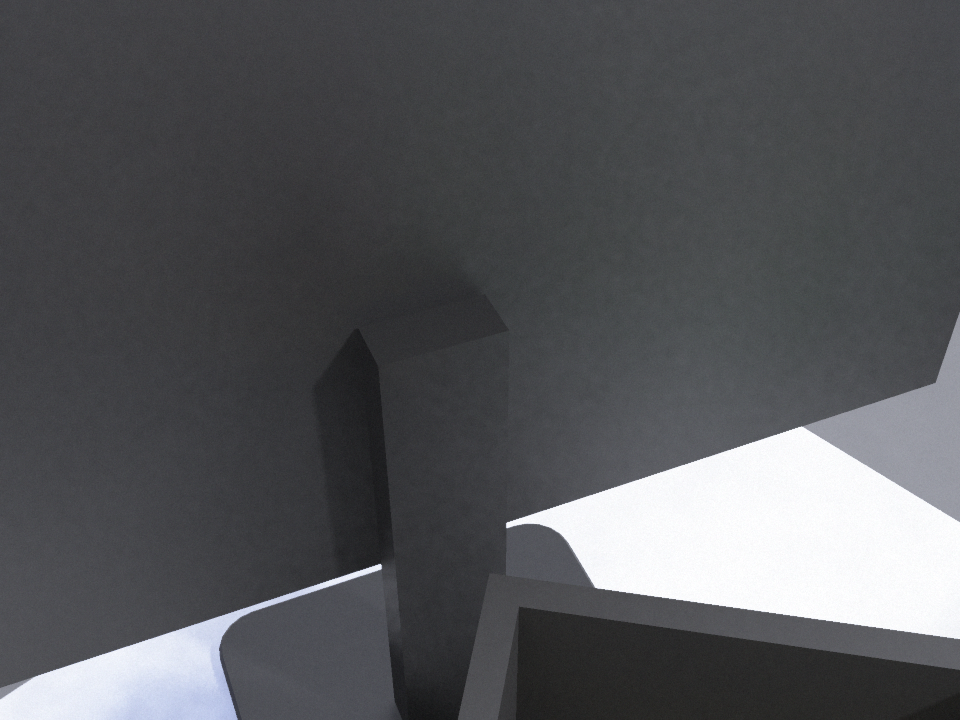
- closer to camera: the spot at (411, 454) or the spot at (337, 660)?
- the spot at (411, 454)
- Tell me the distance from the camera to the spot at (152, 366).
- ~0.451 m
- How far does the spot at (886, 27) lie from the point of view of this shot?
- ~0.488 m
